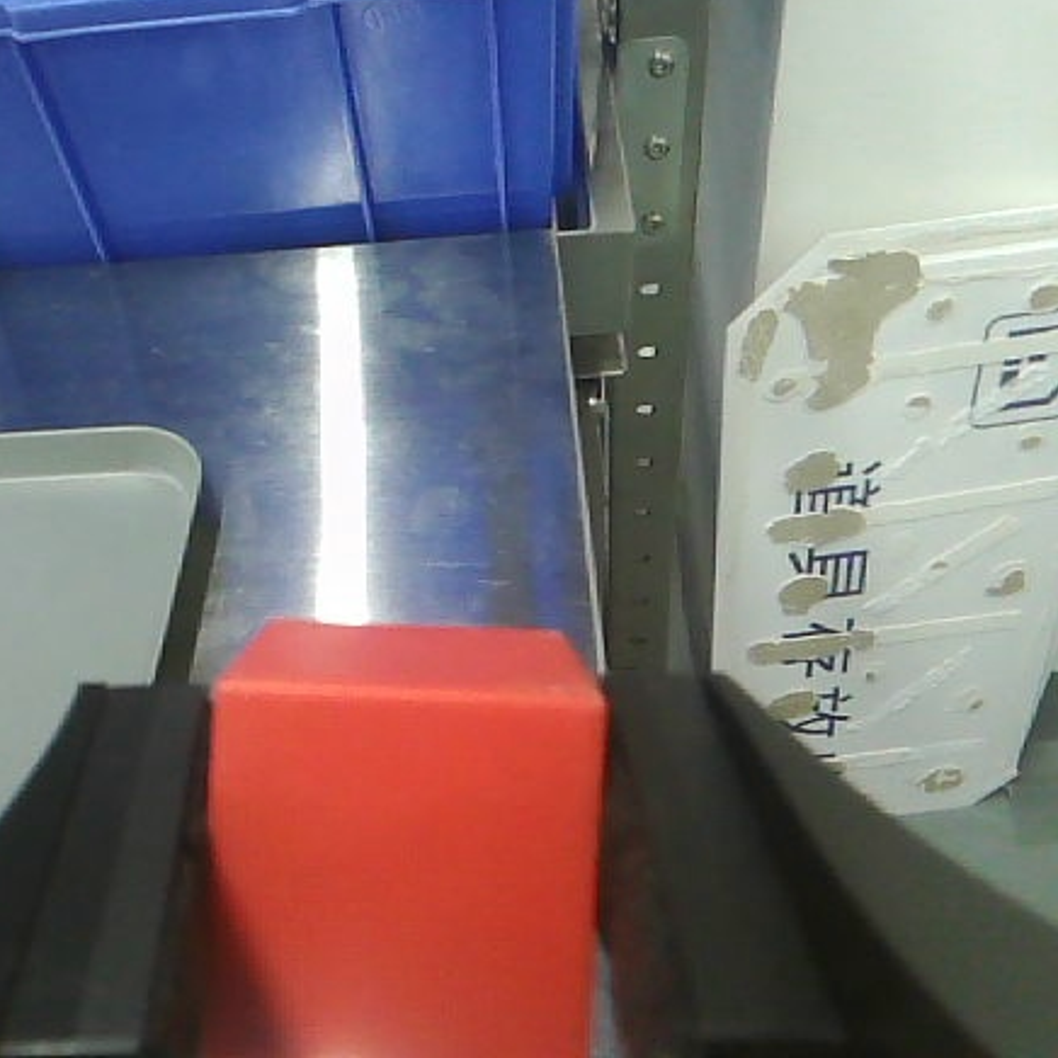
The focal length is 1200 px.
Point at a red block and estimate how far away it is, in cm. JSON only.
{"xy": [404, 809], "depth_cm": 9.9}
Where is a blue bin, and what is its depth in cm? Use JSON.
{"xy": [316, 69], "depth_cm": 50.9}
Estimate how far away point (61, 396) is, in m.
0.518
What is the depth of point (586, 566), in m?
0.403
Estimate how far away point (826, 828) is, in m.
0.085
